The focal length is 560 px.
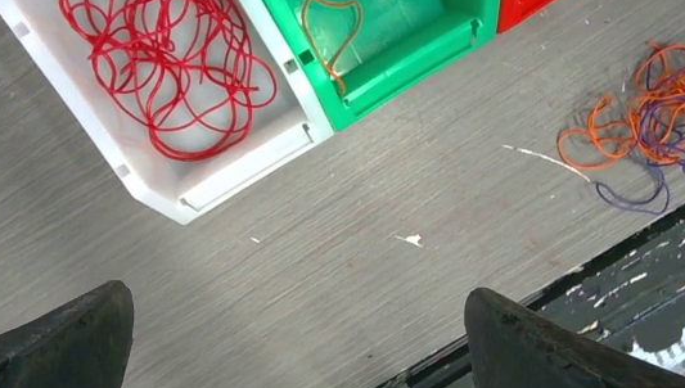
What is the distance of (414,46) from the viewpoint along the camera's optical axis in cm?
35.8

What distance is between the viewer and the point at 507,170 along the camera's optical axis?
0.432m

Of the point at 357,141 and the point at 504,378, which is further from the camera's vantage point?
the point at 357,141

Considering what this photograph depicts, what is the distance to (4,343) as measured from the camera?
0.094m

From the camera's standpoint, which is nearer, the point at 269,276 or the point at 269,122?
the point at 269,122

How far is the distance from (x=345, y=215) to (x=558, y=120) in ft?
0.570

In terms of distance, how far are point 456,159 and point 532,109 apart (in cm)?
6.6

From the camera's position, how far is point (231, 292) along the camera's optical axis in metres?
0.424

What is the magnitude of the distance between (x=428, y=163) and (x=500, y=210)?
0.071 m

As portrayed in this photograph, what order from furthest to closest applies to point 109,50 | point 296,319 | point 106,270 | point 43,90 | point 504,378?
point 296,319 → point 106,270 → point 43,90 → point 109,50 → point 504,378

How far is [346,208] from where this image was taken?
1.378 ft

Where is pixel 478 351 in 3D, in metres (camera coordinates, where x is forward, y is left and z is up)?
(0.135, -0.033, -0.038)

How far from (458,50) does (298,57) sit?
11.5cm

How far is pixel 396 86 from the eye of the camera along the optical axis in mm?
364

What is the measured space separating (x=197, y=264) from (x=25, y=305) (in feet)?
0.442

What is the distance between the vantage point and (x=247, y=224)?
1.349 ft

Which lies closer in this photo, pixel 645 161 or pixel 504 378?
pixel 504 378

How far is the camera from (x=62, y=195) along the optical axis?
0.384 m

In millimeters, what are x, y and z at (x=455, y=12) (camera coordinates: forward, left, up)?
(372, -73, 118)

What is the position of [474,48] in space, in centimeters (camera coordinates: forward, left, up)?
(36.8, -8.4, 9.3)

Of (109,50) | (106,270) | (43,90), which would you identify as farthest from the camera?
(106,270)

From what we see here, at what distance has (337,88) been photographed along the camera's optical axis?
1.168 feet

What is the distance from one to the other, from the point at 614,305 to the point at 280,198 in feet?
0.980
